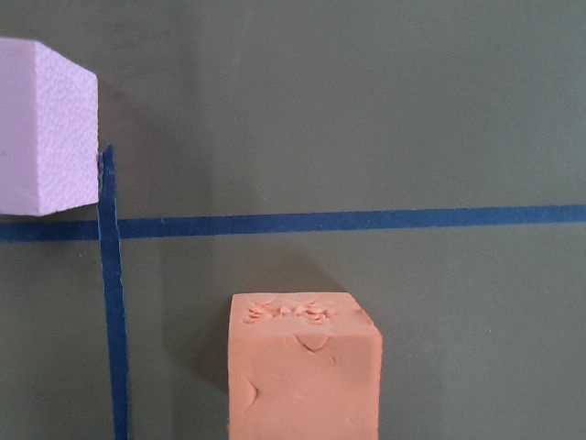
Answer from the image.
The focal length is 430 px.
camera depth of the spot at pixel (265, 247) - 22.0 cm.
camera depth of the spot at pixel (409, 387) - 24.1 cm.
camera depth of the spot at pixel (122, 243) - 21.2 cm.
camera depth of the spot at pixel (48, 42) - 19.6 cm.
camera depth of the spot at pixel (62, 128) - 16.5 cm.
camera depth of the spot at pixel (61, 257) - 20.9 cm.
